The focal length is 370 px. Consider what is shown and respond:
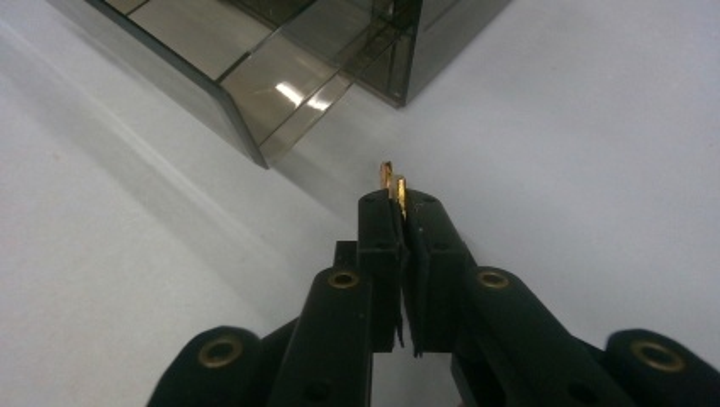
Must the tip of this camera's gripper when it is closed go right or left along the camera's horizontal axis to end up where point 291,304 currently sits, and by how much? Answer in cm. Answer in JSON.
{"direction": "left", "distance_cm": 3.0}

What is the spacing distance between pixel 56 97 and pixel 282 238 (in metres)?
0.115

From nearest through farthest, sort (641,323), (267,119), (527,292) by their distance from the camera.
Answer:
1. (527,292)
2. (267,119)
3. (641,323)

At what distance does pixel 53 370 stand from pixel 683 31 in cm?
28.4

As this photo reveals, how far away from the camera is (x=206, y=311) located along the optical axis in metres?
0.113

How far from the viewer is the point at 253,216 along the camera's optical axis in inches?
5.03

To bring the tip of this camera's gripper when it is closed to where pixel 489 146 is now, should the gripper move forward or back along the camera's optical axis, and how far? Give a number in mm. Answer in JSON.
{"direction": "forward", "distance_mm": 31}

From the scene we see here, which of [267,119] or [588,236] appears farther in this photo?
[588,236]

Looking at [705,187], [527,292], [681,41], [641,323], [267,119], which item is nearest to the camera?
[527,292]

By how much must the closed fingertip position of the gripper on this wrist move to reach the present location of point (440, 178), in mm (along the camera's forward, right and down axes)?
(24, 21, -15)

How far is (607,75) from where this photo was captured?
6.35 inches

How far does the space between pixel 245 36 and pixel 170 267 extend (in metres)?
0.108

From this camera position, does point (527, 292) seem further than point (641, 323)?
No

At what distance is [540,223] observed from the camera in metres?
0.129

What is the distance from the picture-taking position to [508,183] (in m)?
0.136

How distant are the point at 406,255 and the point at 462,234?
48 mm

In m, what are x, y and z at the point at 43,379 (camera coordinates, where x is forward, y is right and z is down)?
(0.104, -0.090, 0.050)

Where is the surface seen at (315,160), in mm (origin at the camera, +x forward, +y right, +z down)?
(138, -17, -16)

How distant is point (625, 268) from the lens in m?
0.122

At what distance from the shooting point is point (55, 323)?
111 millimetres

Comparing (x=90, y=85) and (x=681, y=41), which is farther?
(x=681, y=41)

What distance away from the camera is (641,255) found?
12.5 cm

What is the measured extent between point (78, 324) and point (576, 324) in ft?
0.500

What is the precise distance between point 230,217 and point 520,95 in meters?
0.126

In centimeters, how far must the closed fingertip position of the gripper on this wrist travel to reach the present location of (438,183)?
3.3

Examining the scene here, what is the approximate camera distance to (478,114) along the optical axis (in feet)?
0.492

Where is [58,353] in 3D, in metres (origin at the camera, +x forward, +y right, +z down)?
(0.107, -0.088, 0.044)
